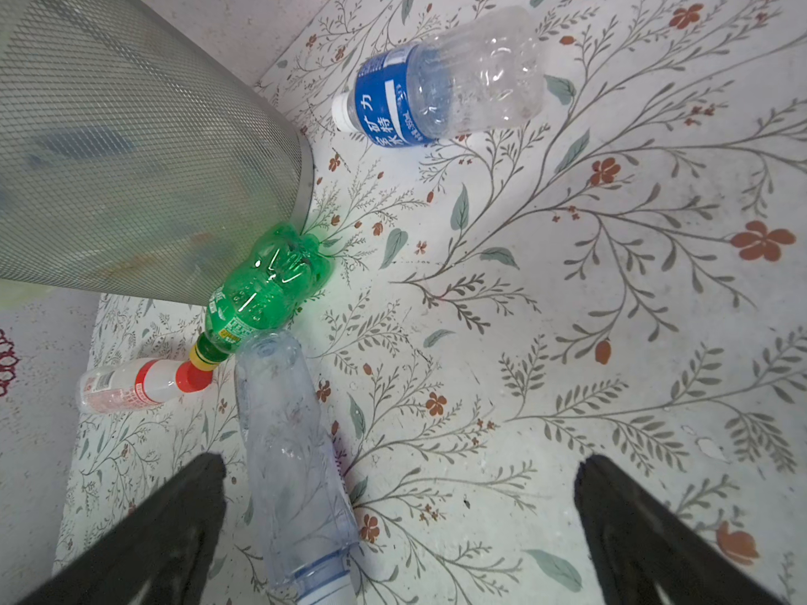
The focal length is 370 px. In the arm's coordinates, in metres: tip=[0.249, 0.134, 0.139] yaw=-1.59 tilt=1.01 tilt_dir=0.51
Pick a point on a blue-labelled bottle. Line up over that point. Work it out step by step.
Blue-labelled bottle: pixel (431, 87)
Going straight down, the gripper lands at: (562, 449)
Gap right in the image ~ -0.038 m
Gap up in the image ~ 0.200 m
Image right, in the arm's axes = (cos(yaw), sin(yaw)) = (cos(-1.59), sin(-1.59)) = (-0.019, -1.000)
Image up, in the arm's axes = (-sin(yaw), cos(yaw)) = (1.000, -0.019)
Move = gap right * image right + gap up * image up = -0.038 * (-0.019, -1.000) + 0.200 * (1.000, -0.019) = (0.201, 0.034) m
New position = tip + move = (0.249, 0.134) + (0.201, 0.034) = (0.450, 0.168) m
Distance to move = sqrt(0.201**2 + 0.034**2) = 0.204 m
Lined up before the move (within 0.02 m)? 0.204 >= 0.02, so no
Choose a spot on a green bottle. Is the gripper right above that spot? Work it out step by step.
Green bottle: pixel (288, 270)
Going straight down, the gripper lands at: (562, 449)
Gap right in the image ~ -0.183 m
Gap up in the image ~ 0.117 m
Image right, in the arm's axes = (cos(yaw), sin(yaw)) = (cos(-1.59), sin(-1.59)) = (-0.019, -1.000)
Image up, in the arm's axes = (-sin(yaw), cos(yaw)) = (1.000, -0.019)
Move = gap right * image right + gap up * image up = -0.183 * (-0.019, -1.000) + 0.117 * (1.000, -0.019) = (0.120, 0.181) m
New position = tip + move = (0.249, 0.134) + (0.120, 0.181) = (0.369, 0.315) m
Distance to move = sqrt(0.120**2 + 0.181**2) = 0.217 m
Lined up (within 0.02 m)? 0.217 >= 0.02, so no
